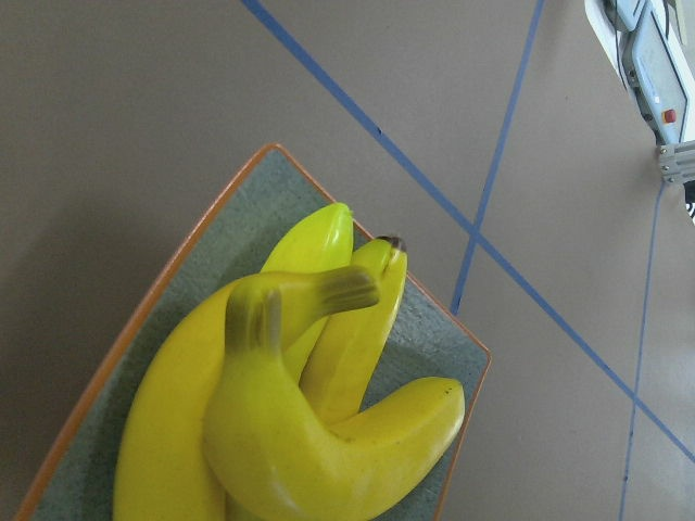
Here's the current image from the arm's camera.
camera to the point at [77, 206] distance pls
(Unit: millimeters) ~235 millimeters
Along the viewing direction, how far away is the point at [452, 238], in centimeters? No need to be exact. ~43 centimeters
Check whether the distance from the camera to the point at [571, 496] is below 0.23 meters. No
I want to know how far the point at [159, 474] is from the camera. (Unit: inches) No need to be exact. ~6 inches
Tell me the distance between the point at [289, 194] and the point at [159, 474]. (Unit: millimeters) ~131 millimeters
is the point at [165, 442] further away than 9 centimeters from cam Yes
